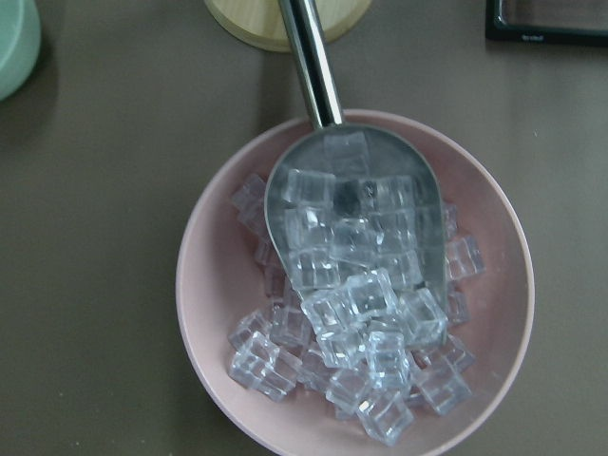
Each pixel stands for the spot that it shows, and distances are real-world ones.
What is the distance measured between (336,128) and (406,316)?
11.4 cm

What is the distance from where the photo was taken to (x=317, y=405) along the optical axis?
290 millimetres

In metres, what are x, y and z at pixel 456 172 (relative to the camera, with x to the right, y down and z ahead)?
(0.092, -0.033, 0.266)

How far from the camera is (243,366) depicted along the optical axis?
27.2 centimetres

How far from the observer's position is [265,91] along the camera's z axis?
0.35 m

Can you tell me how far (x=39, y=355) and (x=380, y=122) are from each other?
313mm

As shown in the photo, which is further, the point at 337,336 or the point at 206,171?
the point at 206,171

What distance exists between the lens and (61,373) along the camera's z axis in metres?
0.34

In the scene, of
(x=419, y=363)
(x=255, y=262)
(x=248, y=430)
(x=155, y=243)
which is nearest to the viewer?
(x=248, y=430)

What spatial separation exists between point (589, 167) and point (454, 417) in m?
0.23

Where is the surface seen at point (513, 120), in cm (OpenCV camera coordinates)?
(16.5, -8.4, 34.8)

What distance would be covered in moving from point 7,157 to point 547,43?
1.463 feet

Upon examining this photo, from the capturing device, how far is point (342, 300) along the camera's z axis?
0.25 metres

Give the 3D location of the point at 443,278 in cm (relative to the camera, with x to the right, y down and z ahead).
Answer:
(7.9, 3.0, 25.1)

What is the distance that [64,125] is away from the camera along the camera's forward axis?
35.8 centimetres

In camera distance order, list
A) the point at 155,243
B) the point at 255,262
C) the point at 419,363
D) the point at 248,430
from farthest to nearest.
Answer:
the point at 155,243, the point at 255,262, the point at 419,363, the point at 248,430

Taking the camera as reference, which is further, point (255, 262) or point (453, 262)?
point (255, 262)

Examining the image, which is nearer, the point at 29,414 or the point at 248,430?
the point at 248,430

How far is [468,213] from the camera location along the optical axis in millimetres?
283

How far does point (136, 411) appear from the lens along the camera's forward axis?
33.9cm

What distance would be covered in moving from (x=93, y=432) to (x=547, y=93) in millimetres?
444

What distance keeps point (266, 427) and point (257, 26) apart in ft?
0.95

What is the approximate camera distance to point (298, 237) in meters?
0.26
